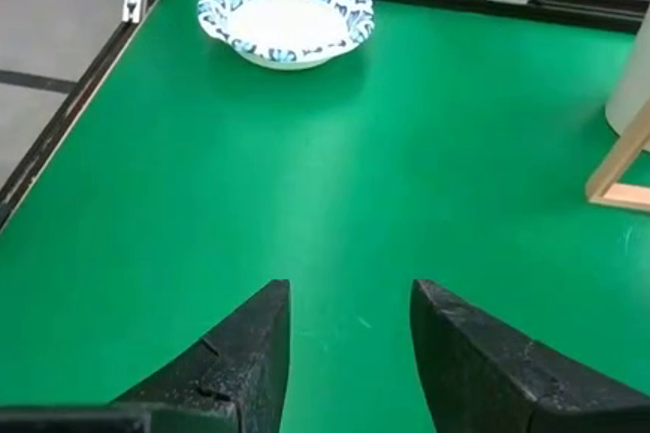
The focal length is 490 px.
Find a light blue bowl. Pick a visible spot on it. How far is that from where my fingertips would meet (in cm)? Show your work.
Where the fingertips would meet: pixel (362, 309), depth ~ 10.9 cm
Light blue bowl: pixel (286, 11), depth ~ 56.5 cm
Ahead = object depth - fingertip depth = 56.5 - 10.9 = 45.6 cm
Right of the fingertips ~ -4.4 cm
Down from the fingertips ~ -27.0 cm
Distance = sqrt(ahead**2 + right**2 + down**2) = sqrt(45.6**2 + (-4.4)**2 + (-27.0)**2) = 53.2 cm
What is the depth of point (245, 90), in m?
0.48
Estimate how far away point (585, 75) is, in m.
0.54
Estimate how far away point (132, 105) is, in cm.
46.1
